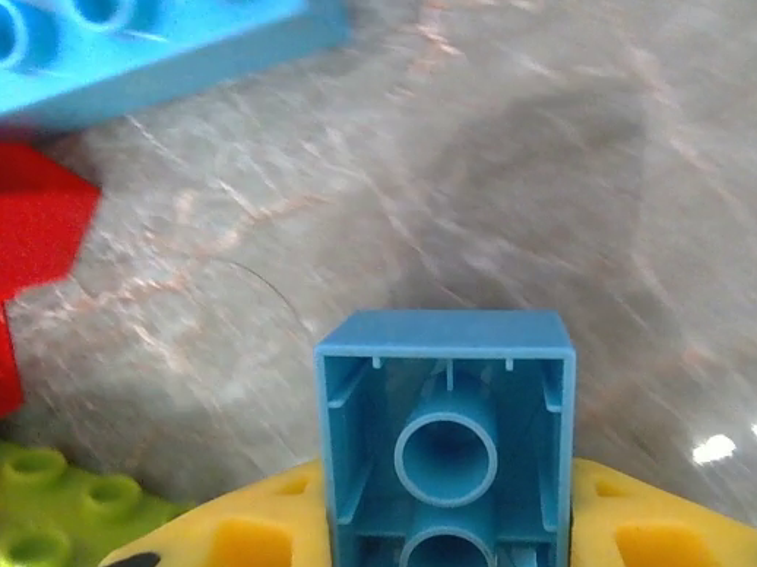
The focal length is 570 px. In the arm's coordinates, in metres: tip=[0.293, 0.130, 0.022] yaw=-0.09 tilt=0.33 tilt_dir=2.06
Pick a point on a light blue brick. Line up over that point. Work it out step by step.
Light blue brick: pixel (447, 442)
Where the gripper would land: (461, 490)
Offset right in the image: about 0.000 m
Offset up in the image: about 0.013 m
Image right, in the arm's axes = (cos(yaw), sin(yaw)) = (cos(-0.09), sin(-0.09)) = (0.996, -0.090)
Image up, in the arm's axes = (-sin(yaw), cos(yaw)) = (0.090, 0.996)
Move = offset right * image right + offset up * image up = 0.000 * (0.996, -0.090) + 0.013 * (0.090, 0.996) = (0.001, 0.013) m
New position = tip + move = (0.293, 0.130) + (0.001, 0.013) = (0.294, 0.143) m
Length of the move = sqrt(0.001^2 + 0.013^2) = 0.013 m
Lined up already (within 0.02 m)? 0.013 < 0.02, so yes
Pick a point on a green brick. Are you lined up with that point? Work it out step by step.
Green brick: pixel (44, 544)
Where the gripper would land: (461, 490)
Offset right in the image: about -0.066 m
Offset up in the image: about -0.008 m
Image right, in the arm's axes = (cos(yaw), sin(yaw)) = (cos(-0.09), sin(-0.09)) = (0.996, -0.090)
Image up, in the arm's axes = (-sin(yaw), cos(yaw)) = (0.090, 0.996)
Move = offset right * image right + offset up * image up = -0.066 * (0.996, -0.090) + (-0.008) * (0.090, 0.996) = (-0.066, -0.002) m
New position = tip + move = (0.293, 0.130) + (-0.066, -0.002) = (0.227, 0.128) m
Length of the move = sqrt((-0.066)^2 + (-0.002)^2) = 0.066 m
Lined up (within 0.02 m)? 0.066 >= 0.02, so no
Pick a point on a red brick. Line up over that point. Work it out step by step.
Red brick: pixel (22, 237)
Where the gripper would land: (461, 490)
Offset right in the image: about -0.070 m
Offset up in the image: about 0.041 m
Image right, in the arm's axes = (cos(yaw), sin(yaw)) = (cos(-0.09), sin(-0.09)) = (0.996, -0.090)
Image up, in the arm's axes = (-sin(yaw), cos(yaw)) = (0.090, 0.996)
Move = offset right * image right + offset up * image up = -0.070 * (0.996, -0.090) + 0.041 * (0.090, 0.996) = (-0.066, 0.047) m
New position = tip + move = (0.293, 0.130) + (-0.066, 0.047) = (0.227, 0.177) m
Length of the move = sqrt((-0.066)^2 + 0.047^2) = 0.081 m
Lined up already (within 0.02 m)? 0.081 >= 0.02, so no
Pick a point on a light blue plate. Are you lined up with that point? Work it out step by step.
Light blue plate: pixel (133, 16)
Where the gripper would land: (461, 490)
Offset right in the image: about -0.041 m
Offset up in the image: about 0.072 m
Image right, in the arm's axes = (cos(yaw), sin(yaw)) = (cos(-0.09), sin(-0.09)) = (0.996, -0.090)
Image up, in the arm's axes = (-sin(yaw), cos(yaw)) = (0.090, 0.996)
Move = offset right * image right + offset up * image up = -0.041 * (0.996, -0.090) + 0.072 * (0.090, 0.996) = (-0.034, 0.075) m
New position = tip + move = (0.293, 0.130) + (-0.034, 0.075) = (0.259, 0.205) m
Length of the move = sqrt((-0.034)^2 + 0.075^2) = 0.082 m
Lined up (within 0.02 m)? 0.082 >= 0.02, so no
